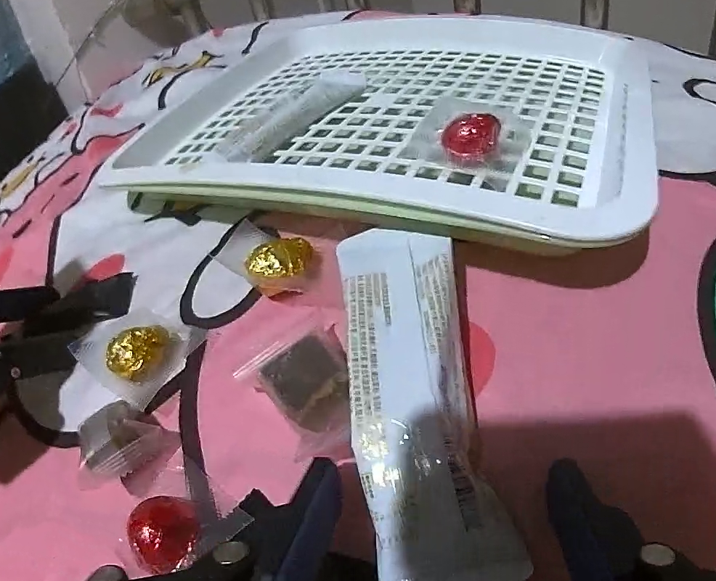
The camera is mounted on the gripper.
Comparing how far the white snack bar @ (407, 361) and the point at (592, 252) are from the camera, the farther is the point at (592, 252).
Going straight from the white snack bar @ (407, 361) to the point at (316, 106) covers 19 cm.
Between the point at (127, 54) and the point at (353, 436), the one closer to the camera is the point at (353, 436).
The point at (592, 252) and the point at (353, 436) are 12 cm apart.
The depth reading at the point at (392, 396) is 12 cm.
